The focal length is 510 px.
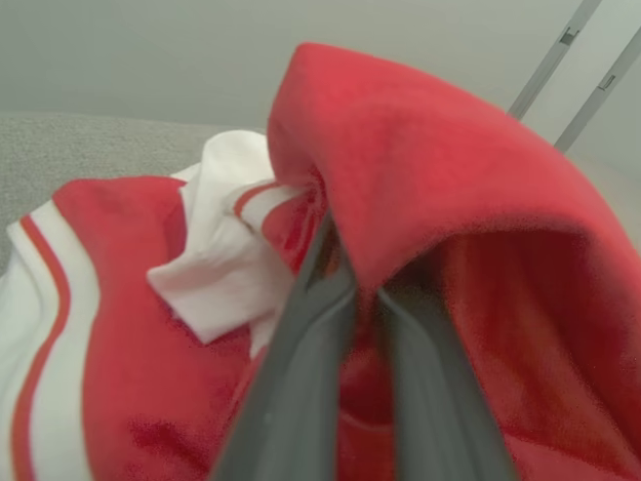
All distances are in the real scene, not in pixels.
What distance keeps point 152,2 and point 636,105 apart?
939mm

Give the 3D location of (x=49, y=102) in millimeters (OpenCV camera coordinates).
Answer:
(-303, -156, 575)

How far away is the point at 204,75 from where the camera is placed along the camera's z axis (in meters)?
0.652

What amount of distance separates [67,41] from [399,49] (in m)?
0.480

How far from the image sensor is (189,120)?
0.689m

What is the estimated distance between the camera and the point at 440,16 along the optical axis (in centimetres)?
77.7

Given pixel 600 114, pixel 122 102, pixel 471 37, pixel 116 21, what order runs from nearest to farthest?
pixel 116 21, pixel 122 102, pixel 471 37, pixel 600 114

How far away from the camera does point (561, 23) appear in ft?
3.138

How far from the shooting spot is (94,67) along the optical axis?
22.61 inches

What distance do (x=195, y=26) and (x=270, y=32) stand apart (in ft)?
0.332

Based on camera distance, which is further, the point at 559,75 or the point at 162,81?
the point at 559,75

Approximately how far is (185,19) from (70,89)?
0.498 feet

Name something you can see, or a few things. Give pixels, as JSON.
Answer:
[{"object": "clothing", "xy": [436, 162]}]

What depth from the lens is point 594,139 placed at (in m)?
1.044

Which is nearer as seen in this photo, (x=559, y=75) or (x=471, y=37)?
(x=471, y=37)

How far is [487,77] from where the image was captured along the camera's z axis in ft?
3.169

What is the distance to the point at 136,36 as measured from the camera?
57.1cm

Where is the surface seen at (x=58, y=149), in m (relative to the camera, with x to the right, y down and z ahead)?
(-0.143, -0.051, 0.284)
